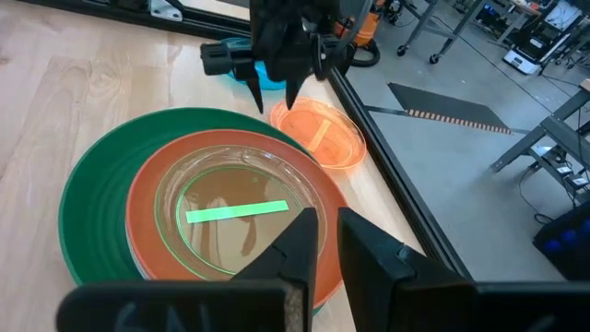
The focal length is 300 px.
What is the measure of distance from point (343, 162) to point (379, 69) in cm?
266.7

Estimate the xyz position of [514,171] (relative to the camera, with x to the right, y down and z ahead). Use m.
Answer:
(1.793, 0.029, 2.435)

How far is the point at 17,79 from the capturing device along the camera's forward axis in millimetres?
339

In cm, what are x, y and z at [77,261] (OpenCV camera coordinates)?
(-15.2, 6.5, 20.6)

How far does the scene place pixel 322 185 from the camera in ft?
1.048

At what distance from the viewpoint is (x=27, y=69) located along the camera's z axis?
353mm

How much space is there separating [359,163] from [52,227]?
1.221 feet

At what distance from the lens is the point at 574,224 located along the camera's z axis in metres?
1.715

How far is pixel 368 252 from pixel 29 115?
39.4 cm

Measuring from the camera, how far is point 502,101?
3458 millimetres

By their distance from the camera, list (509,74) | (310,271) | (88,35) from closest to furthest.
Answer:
1. (310,271)
2. (88,35)
3. (509,74)

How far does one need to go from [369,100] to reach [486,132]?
1.255 meters

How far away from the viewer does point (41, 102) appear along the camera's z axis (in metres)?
0.330

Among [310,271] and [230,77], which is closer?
[310,271]

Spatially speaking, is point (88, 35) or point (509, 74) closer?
point (88, 35)

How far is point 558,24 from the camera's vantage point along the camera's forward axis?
4409mm

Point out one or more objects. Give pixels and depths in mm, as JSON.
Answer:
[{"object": "orange-red plate", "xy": [139, 199], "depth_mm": 234}, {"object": "small lime green plate", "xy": [230, 217], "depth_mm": 279}, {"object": "dark green plate", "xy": [88, 199], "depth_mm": 244}]

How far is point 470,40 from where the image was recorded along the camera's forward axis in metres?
4.866
